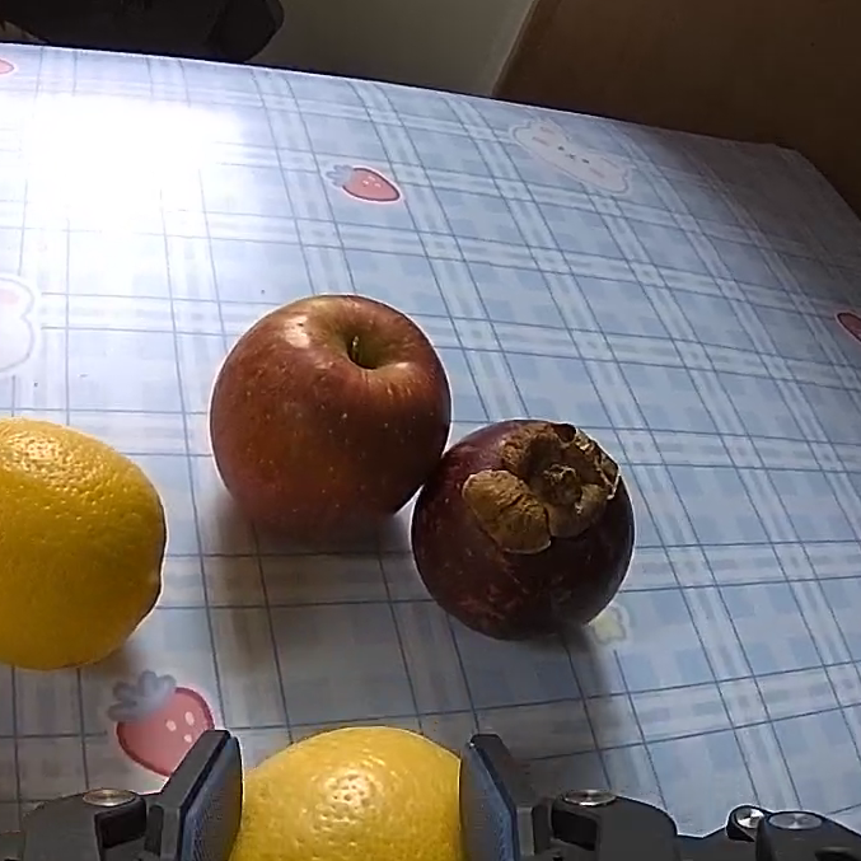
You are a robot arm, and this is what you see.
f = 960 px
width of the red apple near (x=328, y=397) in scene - 6.2 centimetres
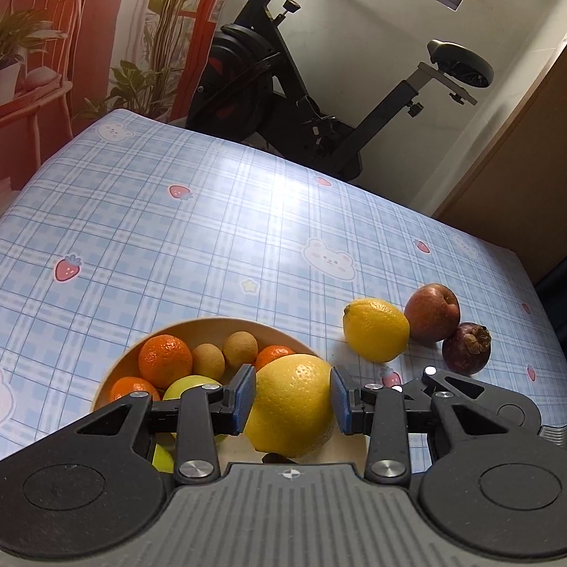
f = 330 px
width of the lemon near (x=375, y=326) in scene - 5.9 centimetres
